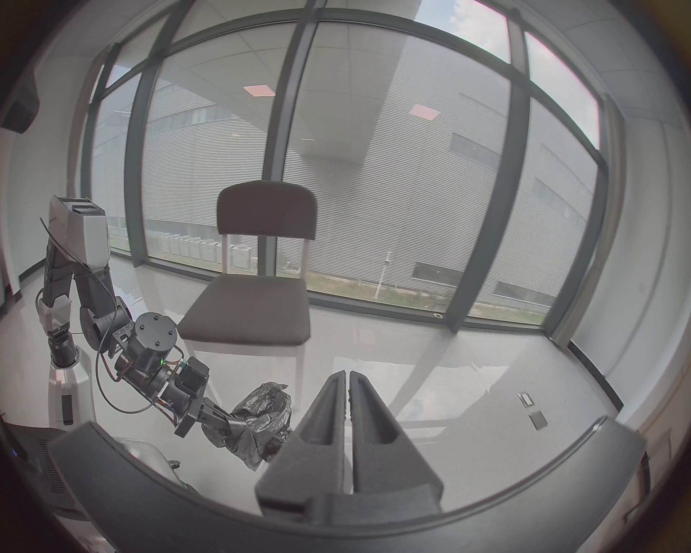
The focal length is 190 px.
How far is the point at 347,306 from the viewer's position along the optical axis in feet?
4.53
